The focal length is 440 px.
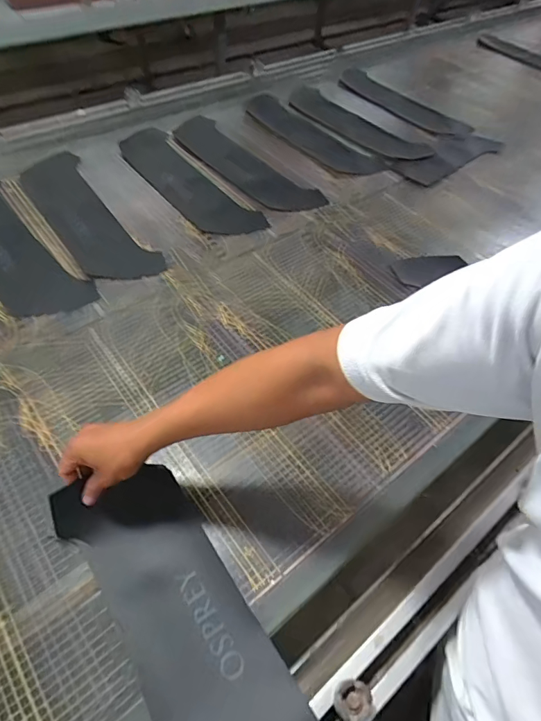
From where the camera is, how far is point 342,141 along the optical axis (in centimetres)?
118.9

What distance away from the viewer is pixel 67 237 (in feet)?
2.98

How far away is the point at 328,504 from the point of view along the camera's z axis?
0.60m

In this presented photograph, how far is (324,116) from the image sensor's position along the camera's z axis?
122.0cm

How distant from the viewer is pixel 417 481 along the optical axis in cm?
63.0

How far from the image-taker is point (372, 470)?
24.86 inches

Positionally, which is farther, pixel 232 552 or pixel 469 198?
pixel 469 198

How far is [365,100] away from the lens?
51.50 inches

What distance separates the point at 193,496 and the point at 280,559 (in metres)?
0.14

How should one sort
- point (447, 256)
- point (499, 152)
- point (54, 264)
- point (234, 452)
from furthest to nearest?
point (499, 152) → point (447, 256) → point (54, 264) → point (234, 452)

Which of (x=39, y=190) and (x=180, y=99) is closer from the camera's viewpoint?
(x=39, y=190)

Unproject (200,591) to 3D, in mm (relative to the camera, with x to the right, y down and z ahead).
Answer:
(-83, 277, 521)

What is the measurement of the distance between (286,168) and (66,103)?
1.91 meters

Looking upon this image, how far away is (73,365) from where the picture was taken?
0.71m

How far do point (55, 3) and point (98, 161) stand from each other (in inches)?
33.10

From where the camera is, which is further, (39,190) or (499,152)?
(499,152)

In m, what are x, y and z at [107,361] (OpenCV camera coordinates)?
(-0.269, 0.002, 0.716)

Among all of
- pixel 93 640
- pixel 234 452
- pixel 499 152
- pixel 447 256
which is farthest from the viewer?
pixel 499 152

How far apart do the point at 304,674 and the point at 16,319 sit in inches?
27.09

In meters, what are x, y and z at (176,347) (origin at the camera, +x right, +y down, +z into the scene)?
(-0.160, -0.022, 0.740)

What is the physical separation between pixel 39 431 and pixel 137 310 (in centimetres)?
26.2

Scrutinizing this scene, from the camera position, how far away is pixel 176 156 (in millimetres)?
1063

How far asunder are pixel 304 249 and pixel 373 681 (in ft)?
2.40
